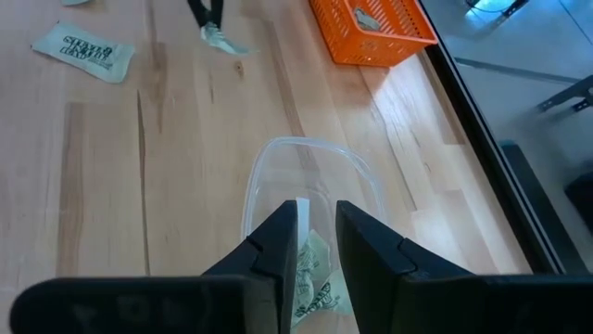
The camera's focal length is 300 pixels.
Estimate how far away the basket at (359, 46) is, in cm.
32.1
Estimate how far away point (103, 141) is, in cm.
20.0
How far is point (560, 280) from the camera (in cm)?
3.7
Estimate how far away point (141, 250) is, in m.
0.18
